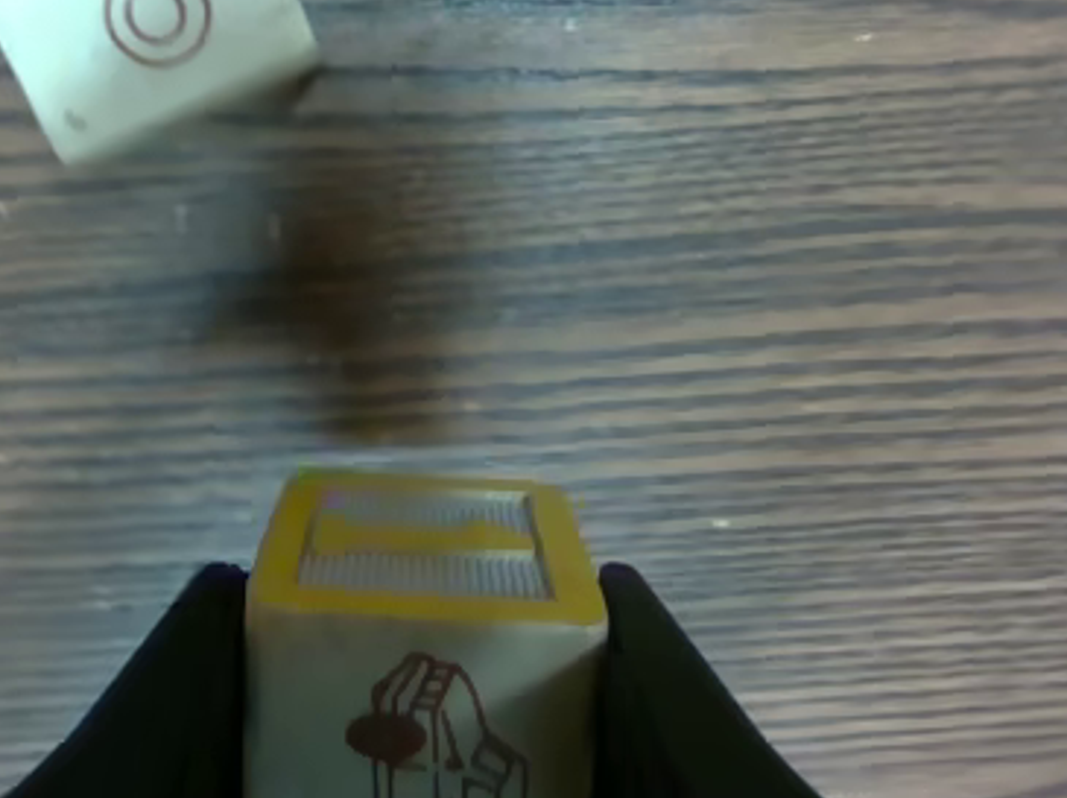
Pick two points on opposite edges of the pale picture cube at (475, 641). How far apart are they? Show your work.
Physical size: about 2.9 cm
Opposite edges: (247, 641), (603, 641)
Size in pixels = 603 - 247 = 356 px
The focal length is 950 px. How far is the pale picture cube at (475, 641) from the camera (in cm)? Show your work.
Distance from the camera = focal length * physical size / size in pixels = 950 * 2.9 / 356 = 7.7 cm
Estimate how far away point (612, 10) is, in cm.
12.9
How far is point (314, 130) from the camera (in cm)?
13.0
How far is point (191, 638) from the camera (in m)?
0.07
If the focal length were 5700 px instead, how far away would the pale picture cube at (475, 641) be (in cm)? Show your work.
Distance from the camera = focal length * physical size / size in pixels = 5700 * 2.9 / 356 = 46.4 cm
